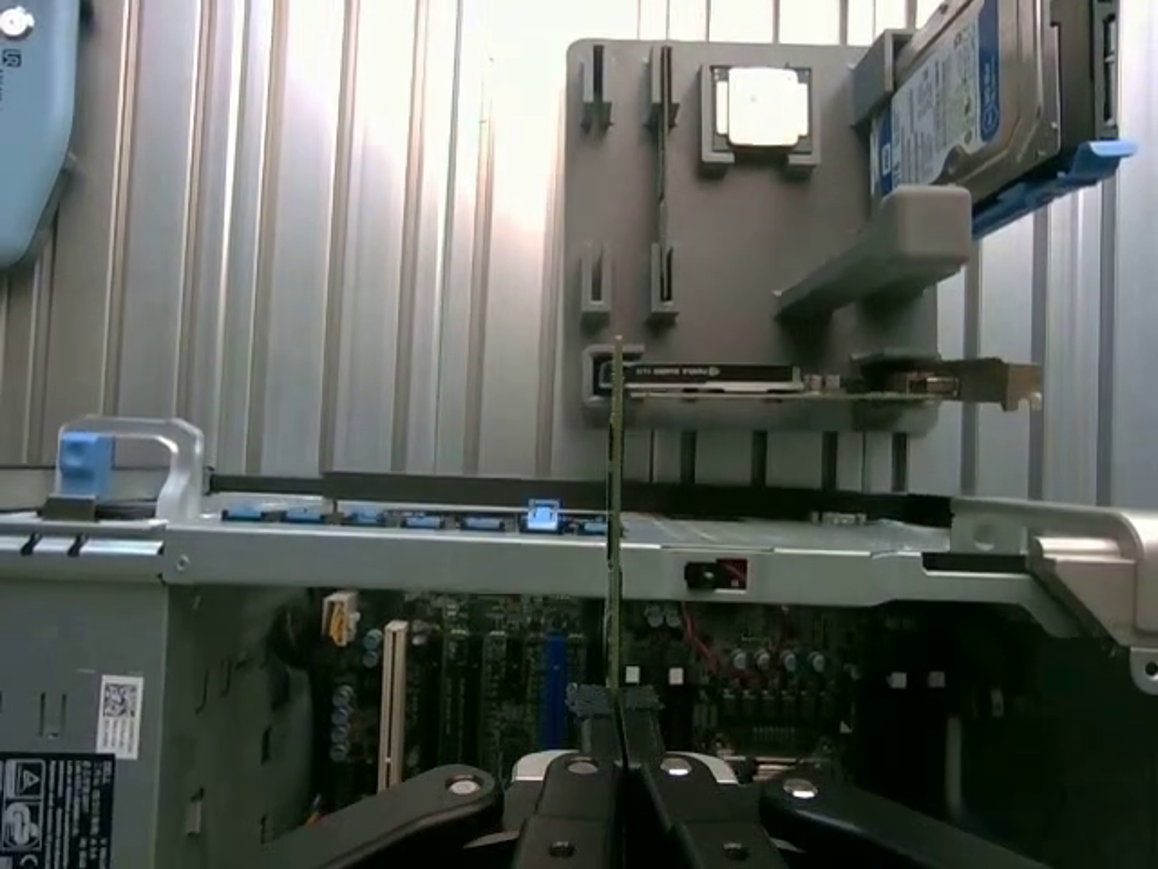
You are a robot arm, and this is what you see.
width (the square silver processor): 5 centimeters
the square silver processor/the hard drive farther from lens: the square silver processor
